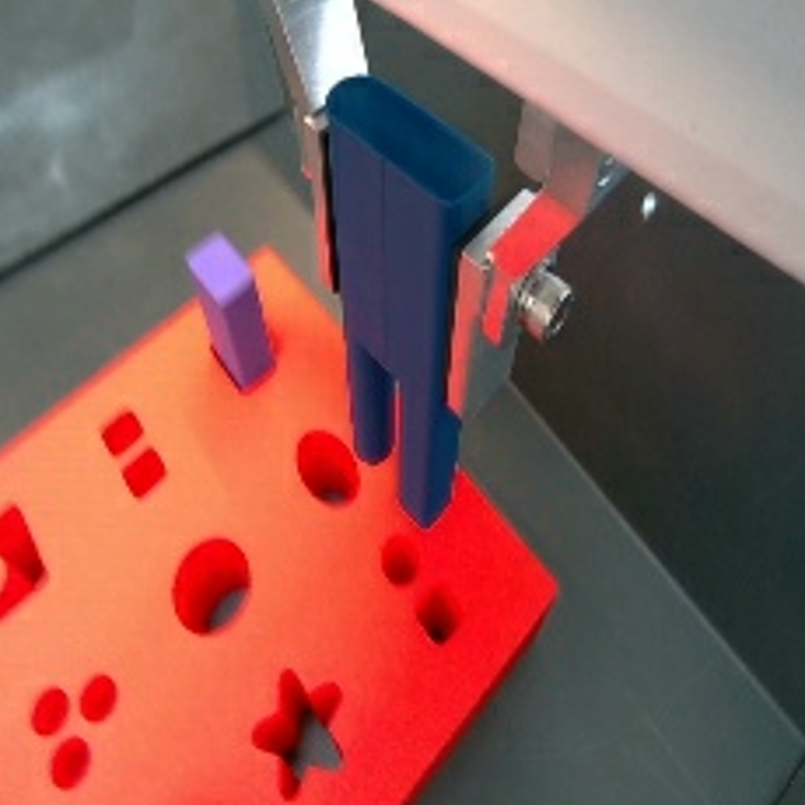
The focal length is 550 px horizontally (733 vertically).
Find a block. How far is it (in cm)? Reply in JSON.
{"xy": [225, 281], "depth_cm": 26.2}
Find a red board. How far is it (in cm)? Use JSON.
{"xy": [99, 677], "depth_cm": 23.6}
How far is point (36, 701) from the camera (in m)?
0.23
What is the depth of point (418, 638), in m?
0.24
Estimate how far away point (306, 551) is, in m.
0.26
